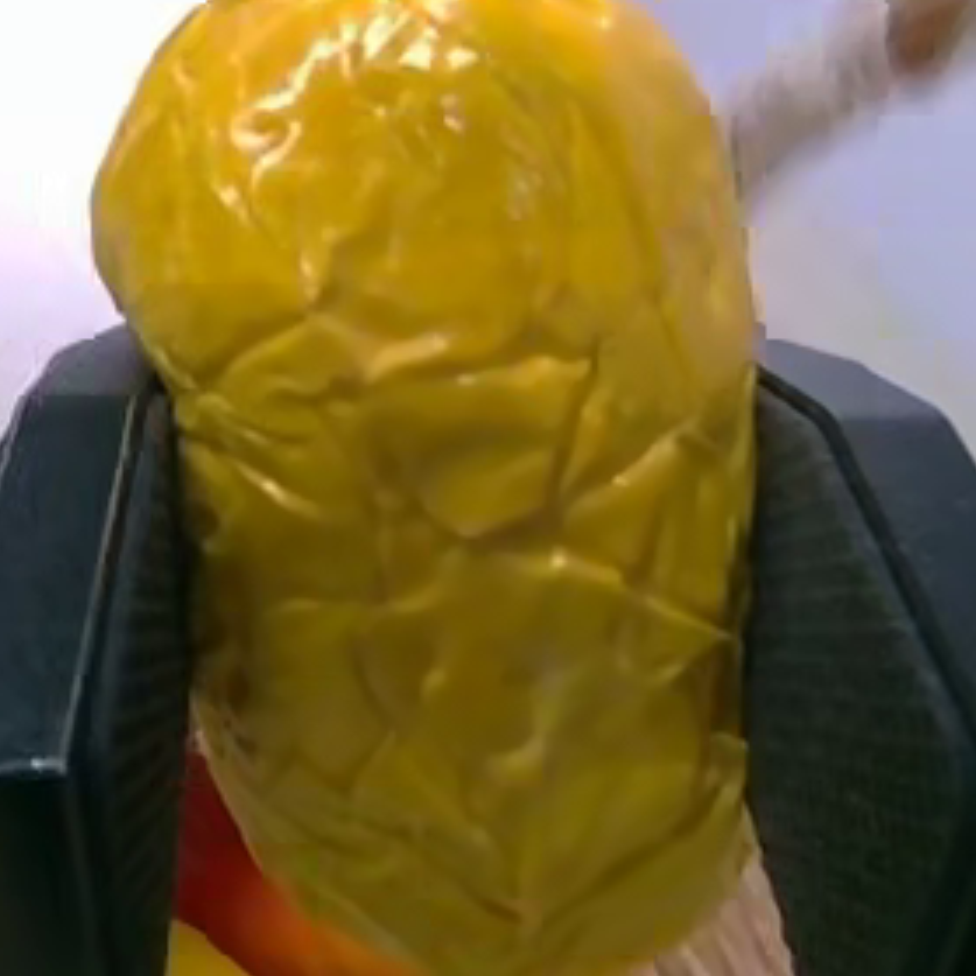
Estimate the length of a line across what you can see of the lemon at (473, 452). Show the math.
Real size ≈ 3.3 cm
Opposite edges: (192, 514), (749, 392)
Size in the image = sqrt((749 - 192)^2 + (514 - 392)^2) = 570 px
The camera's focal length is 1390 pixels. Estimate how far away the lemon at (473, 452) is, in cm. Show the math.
Depth = focal length * real size / size in the image = 1390 * 3.3 / 570 = 8.0 cm
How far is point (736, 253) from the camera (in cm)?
8.2
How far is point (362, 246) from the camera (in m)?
0.07
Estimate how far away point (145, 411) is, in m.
0.08
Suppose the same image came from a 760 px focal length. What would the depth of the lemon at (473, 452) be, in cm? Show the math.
Depth = focal length * real size / size in the image = 760 * 3.3 / 570 = 4.4 cm
